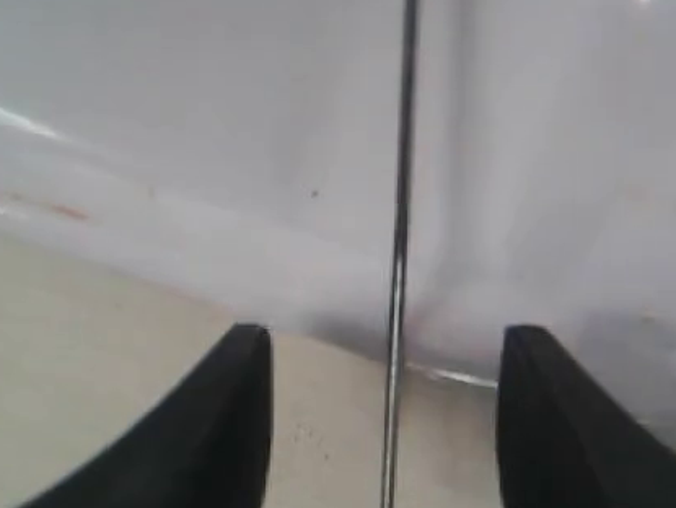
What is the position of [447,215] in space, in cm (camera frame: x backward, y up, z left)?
(-13.0, 0.6, -1.8)

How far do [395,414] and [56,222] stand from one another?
0.070 meters

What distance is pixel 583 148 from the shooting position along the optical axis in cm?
11.9

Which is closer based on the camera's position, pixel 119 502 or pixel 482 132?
pixel 119 502

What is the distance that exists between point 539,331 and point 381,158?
37mm

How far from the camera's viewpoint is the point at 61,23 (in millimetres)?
130

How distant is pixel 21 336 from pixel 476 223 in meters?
0.096

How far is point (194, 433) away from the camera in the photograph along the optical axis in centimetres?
8.8

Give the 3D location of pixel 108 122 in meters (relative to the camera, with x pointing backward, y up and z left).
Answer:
(-0.137, 0.022, 0.039)

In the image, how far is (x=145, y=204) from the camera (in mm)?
141

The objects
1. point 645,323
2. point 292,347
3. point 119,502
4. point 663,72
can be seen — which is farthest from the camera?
point 292,347

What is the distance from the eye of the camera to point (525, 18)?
0.365 feet

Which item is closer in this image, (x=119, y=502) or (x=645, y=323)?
(x=119, y=502)

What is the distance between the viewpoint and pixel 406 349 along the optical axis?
0.476 ft

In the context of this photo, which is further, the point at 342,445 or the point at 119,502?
the point at 342,445

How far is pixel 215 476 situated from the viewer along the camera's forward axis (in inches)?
3.51

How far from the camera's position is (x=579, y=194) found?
12.2cm

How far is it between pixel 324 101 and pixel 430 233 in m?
0.028

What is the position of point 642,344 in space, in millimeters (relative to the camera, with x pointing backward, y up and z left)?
(-132, -15, -50)

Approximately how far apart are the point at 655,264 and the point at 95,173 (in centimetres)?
9.5

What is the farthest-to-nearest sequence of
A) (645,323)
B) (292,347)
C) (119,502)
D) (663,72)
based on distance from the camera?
1. (292,347)
2. (645,323)
3. (663,72)
4. (119,502)

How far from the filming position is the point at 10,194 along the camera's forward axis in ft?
0.470
